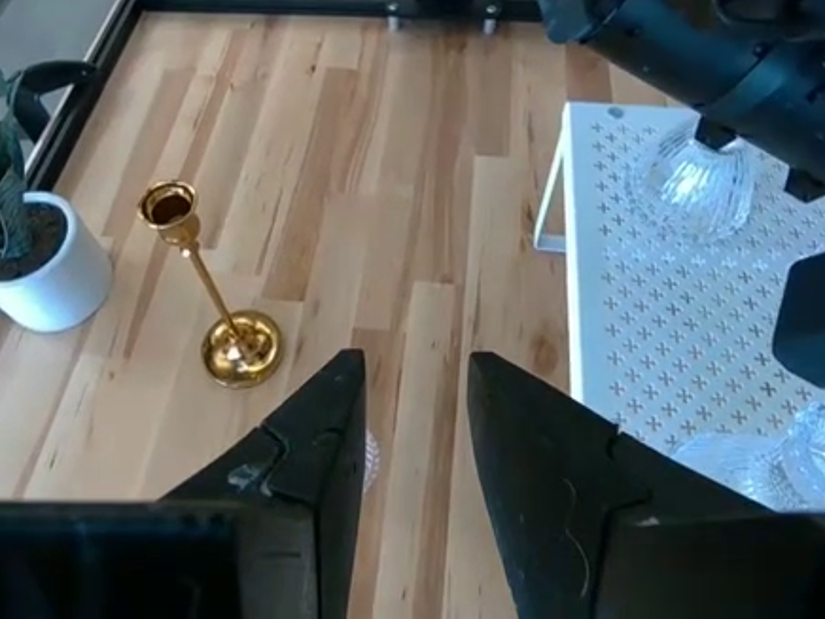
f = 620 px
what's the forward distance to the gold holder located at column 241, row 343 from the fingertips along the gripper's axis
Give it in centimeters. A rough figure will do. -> 35 centimeters
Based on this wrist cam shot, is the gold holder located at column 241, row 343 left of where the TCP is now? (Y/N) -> Y
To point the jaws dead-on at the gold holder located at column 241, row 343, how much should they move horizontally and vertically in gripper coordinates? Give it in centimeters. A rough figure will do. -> left by 11 centimeters, down by 16 centimeters
